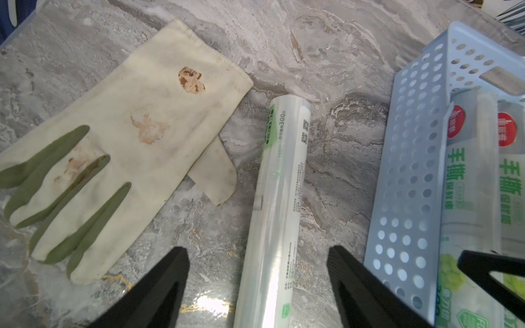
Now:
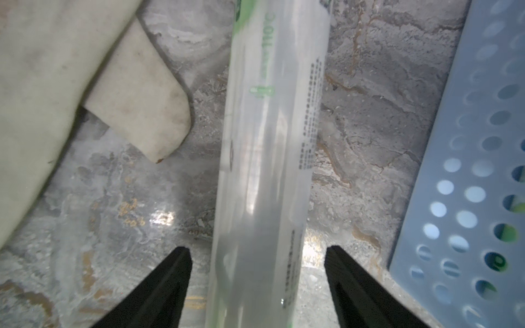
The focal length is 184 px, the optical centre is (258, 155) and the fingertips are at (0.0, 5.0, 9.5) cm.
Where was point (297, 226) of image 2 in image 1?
[292, 241]
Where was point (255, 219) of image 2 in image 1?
[272, 233]
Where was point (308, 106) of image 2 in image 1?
[297, 182]
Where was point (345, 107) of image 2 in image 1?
[320, 182]
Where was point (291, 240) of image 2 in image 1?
[289, 248]
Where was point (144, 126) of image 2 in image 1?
[214, 186]
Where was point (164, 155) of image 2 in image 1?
[221, 202]
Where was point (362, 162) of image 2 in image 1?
[333, 217]
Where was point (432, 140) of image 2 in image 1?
[375, 206]
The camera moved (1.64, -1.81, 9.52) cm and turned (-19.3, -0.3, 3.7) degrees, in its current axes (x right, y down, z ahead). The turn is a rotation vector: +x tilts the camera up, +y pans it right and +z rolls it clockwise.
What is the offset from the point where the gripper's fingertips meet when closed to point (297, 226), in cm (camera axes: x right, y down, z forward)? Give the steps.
Same point in image 1: (292, 241)
Lens distortion: small
With the camera's turn undone = (292, 241) rotated by (19.3, 0.3, -3.7) degrees = (293, 171)
Disparity in y = 171 - 226 = -55 px
Pixels from centre = 171 - 155 = 16 px
Depth = (focal length * move down - pixels from centre * move ahead) / disparity = (184 * (-1.81) - 16 * 9.52) / (-55) = (-333.04 - 152.32) / (-55) = -485.36 / (-55) = 8.8 cm
Right of the camera ≈ 1.8 cm
Down from the camera ≈ 3.2 cm
From the fingertips = (right, down, depth) - fingertips = (1.8, 3.2, 8.8) - (0.0, 5.0, 9.5) = (1.8, -1.8, -0.7) cm
Between the fingers? no
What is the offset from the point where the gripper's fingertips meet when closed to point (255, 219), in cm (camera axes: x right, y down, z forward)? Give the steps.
Same point in image 1: (272, 233)
Lens distortion: small
With the camera's turn undone = (272, 233) rotated by (19.3, 0.3, -3.7) degrees = (275, 166)
Disparity in y = 166 - 219 = -53 px
Pixels from centre = 166 - 155 = 11 px
Depth = (focal length * move down - pixels from centre * move ahead) / disparity = (184 * (-1.81) - 11 * 9.52) / (-53) = (-333.04 - 104.72) / (-53) = -437.76 / (-53) = 8.3 cm
Right of the camera ≈ -0.1 cm
Down from the camera ≈ 2.7 cm
From the fingertips = (right, down, depth) - fingertips = (-0.1, 2.7, 8.3) - (0.0, 5.0, 9.5) = (-0.1, -2.3, -1.2) cm
Between the fingers? no
